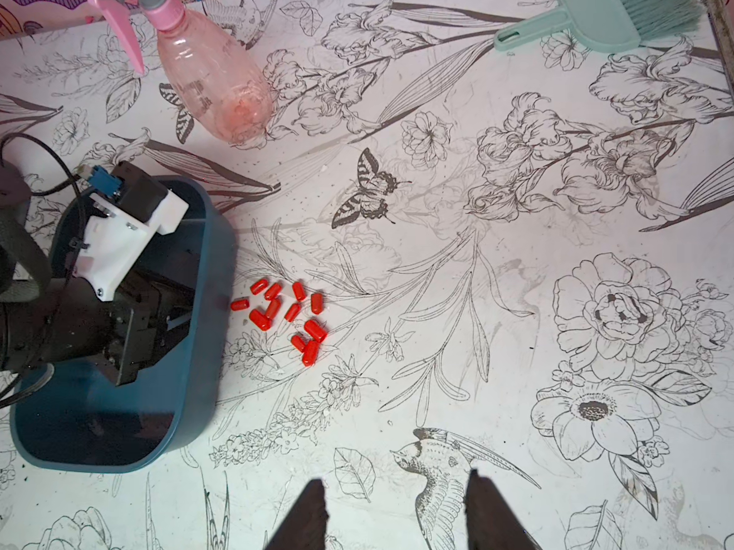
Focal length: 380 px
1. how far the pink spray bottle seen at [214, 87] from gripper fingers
0.404 metres
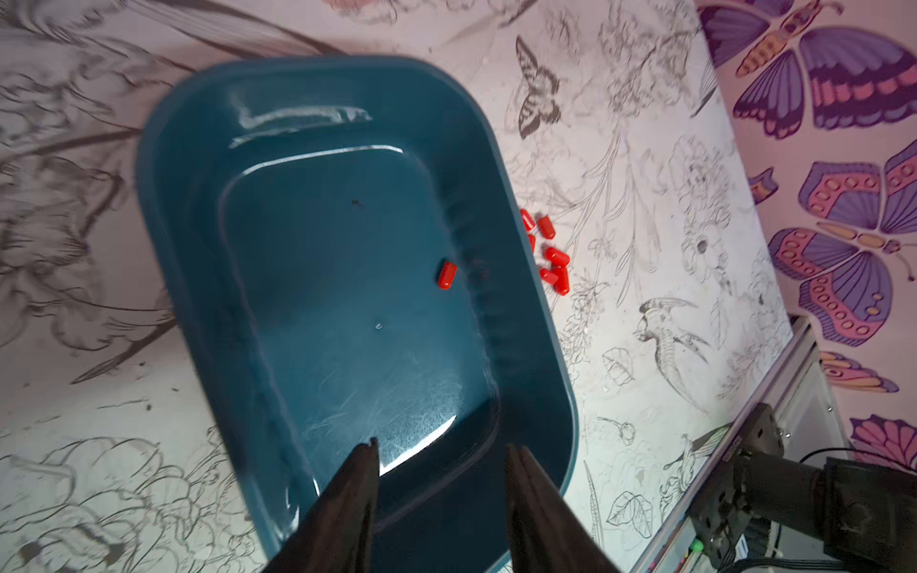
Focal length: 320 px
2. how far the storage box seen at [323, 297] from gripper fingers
0.128 metres
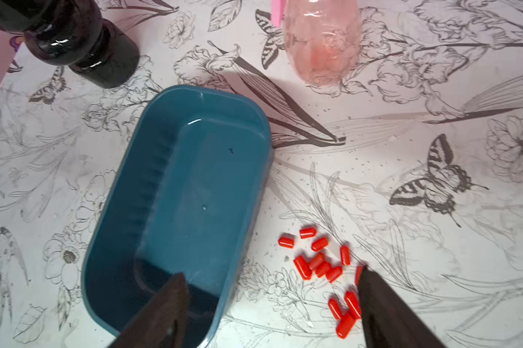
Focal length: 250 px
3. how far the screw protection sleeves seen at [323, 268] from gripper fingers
0.185 metres
